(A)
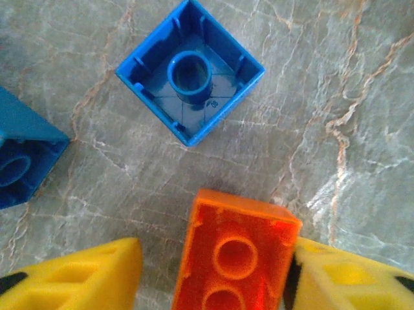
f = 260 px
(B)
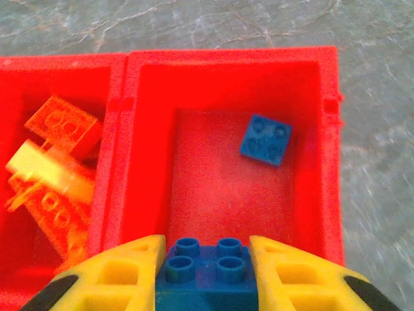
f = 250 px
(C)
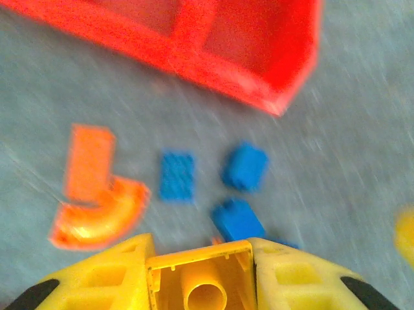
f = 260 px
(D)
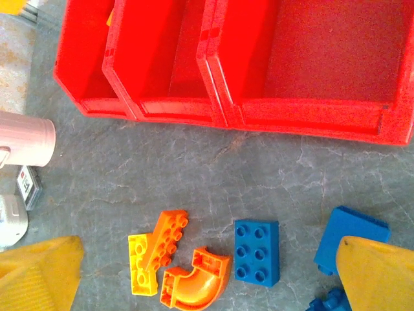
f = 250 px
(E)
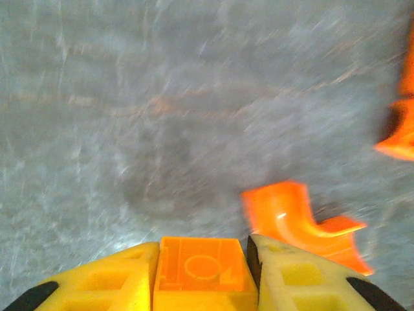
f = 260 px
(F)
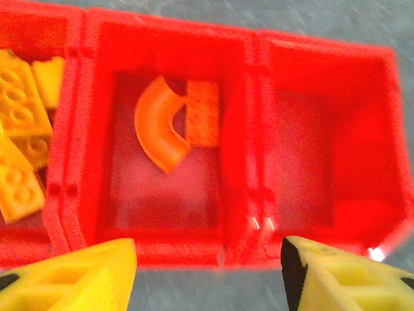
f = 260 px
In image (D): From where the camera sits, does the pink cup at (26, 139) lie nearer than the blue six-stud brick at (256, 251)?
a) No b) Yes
a

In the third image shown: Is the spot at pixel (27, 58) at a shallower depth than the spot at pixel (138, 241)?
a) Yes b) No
b

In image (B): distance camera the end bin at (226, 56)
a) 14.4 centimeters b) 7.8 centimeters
a

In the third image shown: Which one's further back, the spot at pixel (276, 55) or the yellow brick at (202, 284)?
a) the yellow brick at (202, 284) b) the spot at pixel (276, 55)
b

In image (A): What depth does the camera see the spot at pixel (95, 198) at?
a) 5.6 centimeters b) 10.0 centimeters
b

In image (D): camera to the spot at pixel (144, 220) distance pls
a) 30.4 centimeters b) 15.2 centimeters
a

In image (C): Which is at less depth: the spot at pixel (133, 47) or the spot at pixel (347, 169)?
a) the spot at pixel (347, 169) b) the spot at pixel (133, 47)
b

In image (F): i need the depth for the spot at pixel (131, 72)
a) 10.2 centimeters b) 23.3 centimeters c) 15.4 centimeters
b

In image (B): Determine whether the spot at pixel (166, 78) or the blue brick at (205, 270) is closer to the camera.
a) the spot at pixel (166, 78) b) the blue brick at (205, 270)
b

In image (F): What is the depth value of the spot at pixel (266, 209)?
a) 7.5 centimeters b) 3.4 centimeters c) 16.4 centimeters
c

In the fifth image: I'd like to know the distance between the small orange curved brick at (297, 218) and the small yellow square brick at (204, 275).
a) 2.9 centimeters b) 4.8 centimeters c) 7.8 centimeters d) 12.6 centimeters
c

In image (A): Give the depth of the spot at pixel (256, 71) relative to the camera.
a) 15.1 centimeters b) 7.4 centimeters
b

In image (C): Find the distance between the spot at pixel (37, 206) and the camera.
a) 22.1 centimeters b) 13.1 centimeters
a

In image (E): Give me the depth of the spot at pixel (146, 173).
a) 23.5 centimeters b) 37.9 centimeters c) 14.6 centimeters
c

